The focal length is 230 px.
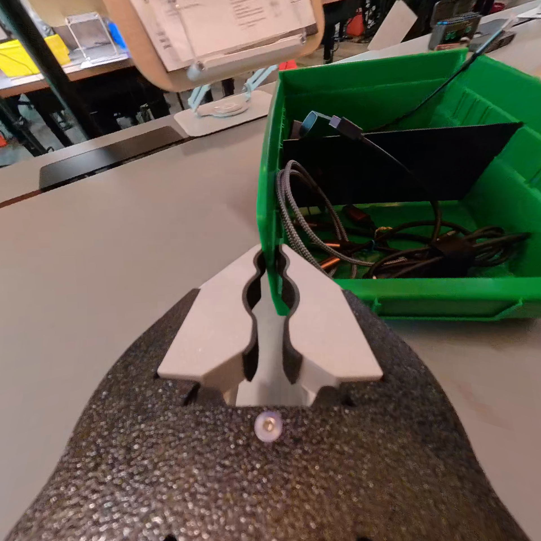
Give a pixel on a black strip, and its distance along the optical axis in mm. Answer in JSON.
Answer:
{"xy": [102, 158], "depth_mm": 423}

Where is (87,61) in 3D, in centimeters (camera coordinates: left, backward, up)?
(96.4, -119.8, 110.3)

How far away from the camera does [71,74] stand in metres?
1.079

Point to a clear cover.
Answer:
[219,32]

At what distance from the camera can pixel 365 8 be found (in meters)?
3.941

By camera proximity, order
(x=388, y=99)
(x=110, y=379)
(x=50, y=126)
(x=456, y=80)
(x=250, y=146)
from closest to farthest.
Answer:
(x=110, y=379), (x=456, y=80), (x=388, y=99), (x=250, y=146), (x=50, y=126)

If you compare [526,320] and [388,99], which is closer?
[526,320]

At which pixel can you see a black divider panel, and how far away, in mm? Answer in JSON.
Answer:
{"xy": [410, 164], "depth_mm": 207}

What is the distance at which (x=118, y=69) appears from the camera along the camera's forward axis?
3.733ft

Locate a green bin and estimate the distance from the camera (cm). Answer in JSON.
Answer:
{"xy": [439, 295], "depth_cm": 12.6}

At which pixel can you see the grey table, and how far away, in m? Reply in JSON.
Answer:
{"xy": [117, 263], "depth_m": 0.250}

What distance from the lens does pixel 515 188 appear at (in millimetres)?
181

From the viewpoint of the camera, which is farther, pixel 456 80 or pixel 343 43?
pixel 343 43

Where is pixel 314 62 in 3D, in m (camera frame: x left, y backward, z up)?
(-0.678, -3.468, 3.184)

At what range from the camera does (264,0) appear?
352 mm

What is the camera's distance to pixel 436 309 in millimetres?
139

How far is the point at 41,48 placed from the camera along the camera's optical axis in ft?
1.679

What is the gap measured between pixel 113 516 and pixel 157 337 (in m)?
0.043

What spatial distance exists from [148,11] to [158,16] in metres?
0.011

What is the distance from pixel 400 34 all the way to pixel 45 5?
10.466 feet

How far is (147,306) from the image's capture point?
0.692 feet

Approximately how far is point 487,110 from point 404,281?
207 millimetres
